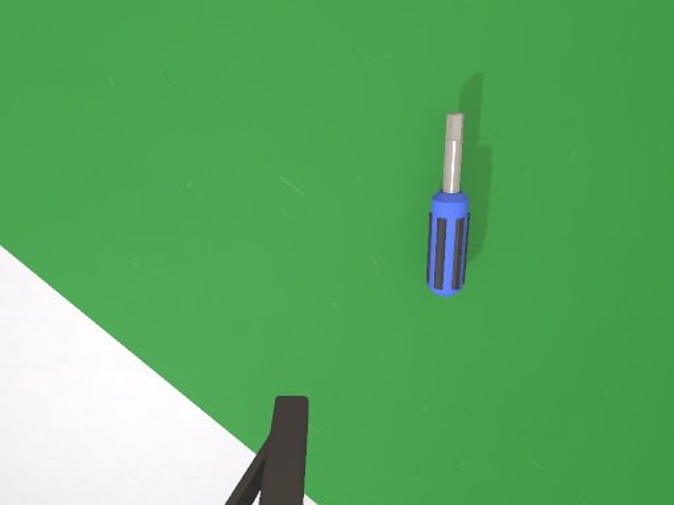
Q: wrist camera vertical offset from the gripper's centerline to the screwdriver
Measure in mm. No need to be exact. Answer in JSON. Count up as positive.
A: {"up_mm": 6}
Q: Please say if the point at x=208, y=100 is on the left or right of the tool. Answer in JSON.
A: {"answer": "left"}
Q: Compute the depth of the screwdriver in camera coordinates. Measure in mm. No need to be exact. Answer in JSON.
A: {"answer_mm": 185}
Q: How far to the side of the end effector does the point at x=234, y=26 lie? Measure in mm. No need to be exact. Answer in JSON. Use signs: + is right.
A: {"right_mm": -75}
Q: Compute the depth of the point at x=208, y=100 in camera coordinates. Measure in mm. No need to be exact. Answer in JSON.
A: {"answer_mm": 180}
